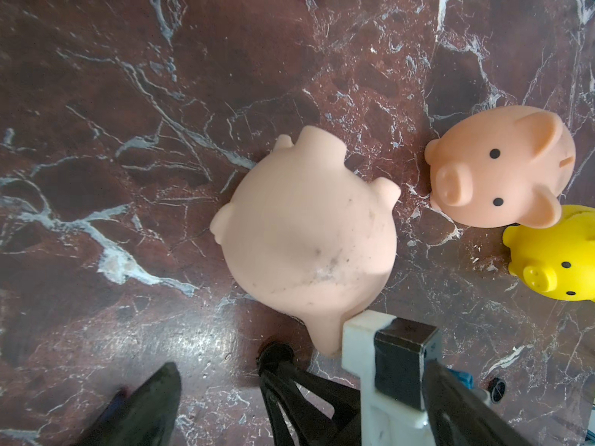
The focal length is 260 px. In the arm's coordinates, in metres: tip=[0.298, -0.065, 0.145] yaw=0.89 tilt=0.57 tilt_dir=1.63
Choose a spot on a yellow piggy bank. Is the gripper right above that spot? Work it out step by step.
Yellow piggy bank: pixel (571, 259)
Going straight down, the gripper lands at: (231, 278)
Gap right in the picture ≈ 0.352 m
Gap up in the picture ≈ -0.001 m
Picture right, in the arm's axes = (cos(yaw), sin(yaw)) = (cos(0.89), sin(0.89)) = (0.629, 0.777)
Picture up, in the arm's axes = (-sin(yaw), cos(yaw)) = (-0.777, 0.629)
Move = gap right × picture right + gap up × picture up = 0.352 × (0.629, 0.777) + (-0.001) × (-0.777, 0.629) = (0.222, 0.273) m
Goal = tip + move = (0.298, -0.065) + (0.222, 0.273) = (0.520, 0.208) m
Distance to move = √(0.222² + 0.273²) = 0.352 m
Lined up (within 0.02 m)? 0.352 ≥ 0.02, so no
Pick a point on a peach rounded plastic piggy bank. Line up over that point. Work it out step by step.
Peach rounded plastic piggy bank: pixel (502, 160)
Going straight down, the gripper lands at: (231, 278)
Gap right in the picture ≈ 0.194 m
Gap up in the picture ≈ 0.089 m
Picture right, in the arm's axes = (cos(yaw), sin(yaw)) = (cos(0.89), sin(0.89)) = (0.629, 0.777)
Picture up, in the arm's axes = (-sin(yaw), cos(yaw)) = (-0.777, 0.629)
Move = gap right × picture right + gap up × picture up = 0.194 × (0.629, 0.777) + 0.089 × (-0.777, 0.629) = (0.053, 0.207) m
Goal = tip + move = (0.298, -0.065) + (0.053, 0.207) = (0.351, 0.142) m
Distance to move = √(0.053² + 0.207²) = 0.214 m
Lined up before moving (within 0.02 m)? 0.214 ≥ 0.02, so no
